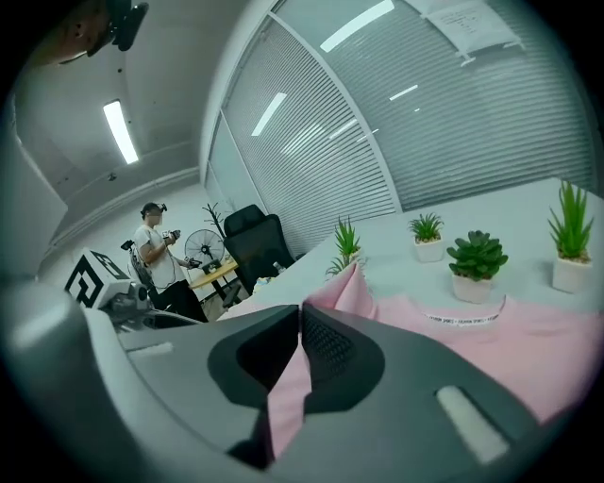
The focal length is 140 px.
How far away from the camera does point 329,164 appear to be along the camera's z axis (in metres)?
0.733

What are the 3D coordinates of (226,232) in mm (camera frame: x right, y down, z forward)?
(-612, -27, 1067)

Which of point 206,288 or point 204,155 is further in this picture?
point 206,288

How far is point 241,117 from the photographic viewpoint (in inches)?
40.57

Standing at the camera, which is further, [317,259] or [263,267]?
[263,267]

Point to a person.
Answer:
(156, 246)

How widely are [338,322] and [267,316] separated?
0.043m

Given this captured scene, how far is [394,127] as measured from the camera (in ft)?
1.463

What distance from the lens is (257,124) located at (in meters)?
0.941

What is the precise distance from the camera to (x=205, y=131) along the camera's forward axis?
5.345ft

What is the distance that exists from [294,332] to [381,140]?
0.732 metres

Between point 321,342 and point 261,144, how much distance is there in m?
1.283

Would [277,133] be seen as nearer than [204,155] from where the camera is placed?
Yes

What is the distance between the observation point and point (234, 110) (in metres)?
1.051

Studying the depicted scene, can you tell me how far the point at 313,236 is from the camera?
1.088 meters

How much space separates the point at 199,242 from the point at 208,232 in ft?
0.882

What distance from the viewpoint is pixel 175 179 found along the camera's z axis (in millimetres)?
2349

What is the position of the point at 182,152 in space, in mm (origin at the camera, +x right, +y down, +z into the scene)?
(-2340, -1636, 2065)
